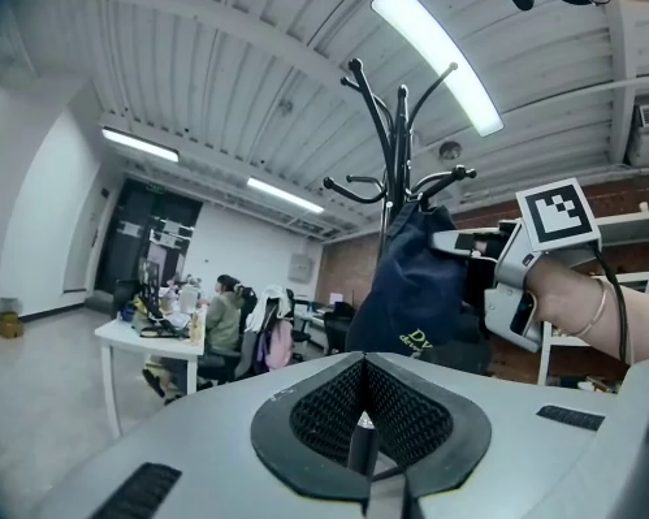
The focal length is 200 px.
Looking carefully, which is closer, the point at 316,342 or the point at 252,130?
the point at 252,130

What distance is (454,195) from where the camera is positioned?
7.181 feet

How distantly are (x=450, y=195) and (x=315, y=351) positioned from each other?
11.354ft

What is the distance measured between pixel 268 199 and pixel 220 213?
4.074ft

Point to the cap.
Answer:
(410,285)

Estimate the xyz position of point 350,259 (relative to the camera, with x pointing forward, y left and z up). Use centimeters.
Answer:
(408.6, -54.0, 0.0)

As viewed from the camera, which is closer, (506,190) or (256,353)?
(256,353)

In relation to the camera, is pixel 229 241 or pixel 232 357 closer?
pixel 232 357

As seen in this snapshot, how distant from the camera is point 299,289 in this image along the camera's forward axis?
4.809 metres

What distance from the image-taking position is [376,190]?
2.946m

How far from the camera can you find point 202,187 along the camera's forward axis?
11.921 feet

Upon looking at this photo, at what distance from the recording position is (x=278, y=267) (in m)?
4.639

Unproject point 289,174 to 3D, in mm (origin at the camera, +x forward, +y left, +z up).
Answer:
(3013, 583, 1336)

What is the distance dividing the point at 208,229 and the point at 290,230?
1.842 metres

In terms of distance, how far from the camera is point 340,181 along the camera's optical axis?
2.911 m

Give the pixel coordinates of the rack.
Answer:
(396,121)

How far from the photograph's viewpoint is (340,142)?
2105 mm

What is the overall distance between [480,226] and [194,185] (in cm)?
492.9

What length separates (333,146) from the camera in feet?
7.216
